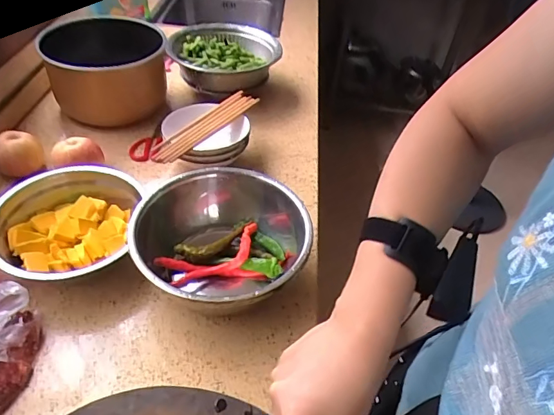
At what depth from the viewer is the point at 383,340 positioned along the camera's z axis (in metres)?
0.32

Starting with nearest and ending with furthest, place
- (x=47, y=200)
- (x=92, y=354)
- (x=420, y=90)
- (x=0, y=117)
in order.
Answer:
(x=92, y=354), (x=47, y=200), (x=0, y=117), (x=420, y=90)

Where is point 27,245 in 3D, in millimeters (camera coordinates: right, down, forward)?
(-339, 52, 589)

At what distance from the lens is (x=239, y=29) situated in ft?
3.62

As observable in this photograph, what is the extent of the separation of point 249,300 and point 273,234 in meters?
0.20

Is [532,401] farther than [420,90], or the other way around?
[420,90]

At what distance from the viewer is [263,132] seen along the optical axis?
2.942 feet

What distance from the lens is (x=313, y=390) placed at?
12.38 inches

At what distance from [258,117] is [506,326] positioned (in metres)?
0.77

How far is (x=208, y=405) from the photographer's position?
45.2cm

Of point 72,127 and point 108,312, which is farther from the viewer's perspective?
point 72,127

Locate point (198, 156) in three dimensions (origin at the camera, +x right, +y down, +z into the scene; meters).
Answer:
(-0.131, -0.086, 0.726)

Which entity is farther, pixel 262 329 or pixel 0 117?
pixel 0 117

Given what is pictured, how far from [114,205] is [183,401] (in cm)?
33.7

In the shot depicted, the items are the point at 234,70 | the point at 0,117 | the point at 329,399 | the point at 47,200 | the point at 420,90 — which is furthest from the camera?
the point at 420,90

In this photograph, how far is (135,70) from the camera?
2.617 ft

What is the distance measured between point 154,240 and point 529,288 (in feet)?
1.87

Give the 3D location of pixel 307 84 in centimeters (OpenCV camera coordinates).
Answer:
(7.7, -31.4, 110.3)

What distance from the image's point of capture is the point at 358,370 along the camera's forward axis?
31.6 cm

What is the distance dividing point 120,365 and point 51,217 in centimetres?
27.3

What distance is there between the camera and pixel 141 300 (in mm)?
592

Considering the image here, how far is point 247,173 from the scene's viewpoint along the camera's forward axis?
66.9cm

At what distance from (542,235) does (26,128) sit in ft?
3.13
